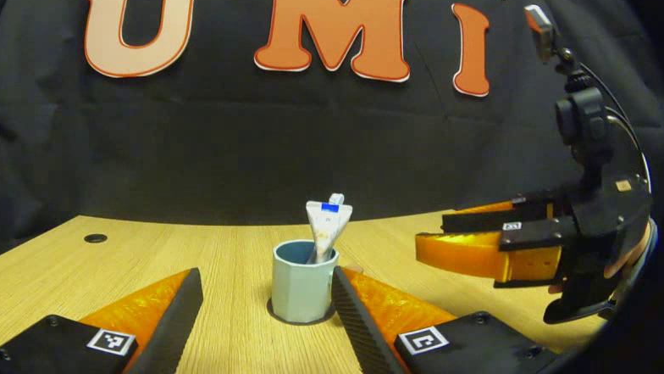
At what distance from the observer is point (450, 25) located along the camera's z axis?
574mm

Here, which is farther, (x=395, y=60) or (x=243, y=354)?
(x=395, y=60)

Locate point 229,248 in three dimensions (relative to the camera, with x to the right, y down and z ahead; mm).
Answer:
(-195, 142, 498)

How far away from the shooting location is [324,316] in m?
0.33

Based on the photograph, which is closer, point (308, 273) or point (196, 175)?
point (308, 273)

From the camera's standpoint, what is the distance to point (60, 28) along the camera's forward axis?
0.855 ft

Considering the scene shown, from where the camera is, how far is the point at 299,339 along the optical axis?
0.905ft

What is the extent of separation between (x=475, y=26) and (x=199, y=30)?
761 millimetres

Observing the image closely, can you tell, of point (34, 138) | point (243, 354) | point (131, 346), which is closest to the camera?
point (131, 346)

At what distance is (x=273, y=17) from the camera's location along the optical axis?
43.5cm

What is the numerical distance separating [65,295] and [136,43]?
0.54 m

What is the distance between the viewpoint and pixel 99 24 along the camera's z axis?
11.93 inches

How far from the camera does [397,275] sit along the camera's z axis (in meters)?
0.45

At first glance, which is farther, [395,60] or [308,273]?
[395,60]

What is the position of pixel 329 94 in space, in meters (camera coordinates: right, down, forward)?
(0.002, -0.220, 0.546)

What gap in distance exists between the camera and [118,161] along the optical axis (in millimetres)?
433

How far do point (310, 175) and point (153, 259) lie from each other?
381 mm

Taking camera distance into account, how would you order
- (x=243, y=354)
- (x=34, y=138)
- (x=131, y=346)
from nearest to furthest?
1. (x=131, y=346)
2. (x=243, y=354)
3. (x=34, y=138)

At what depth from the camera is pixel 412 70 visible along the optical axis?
1.933ft

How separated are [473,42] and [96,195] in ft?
3.57

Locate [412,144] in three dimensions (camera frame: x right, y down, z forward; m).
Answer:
(0.210, -0.115, 0.664)

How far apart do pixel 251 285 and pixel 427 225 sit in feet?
1.62
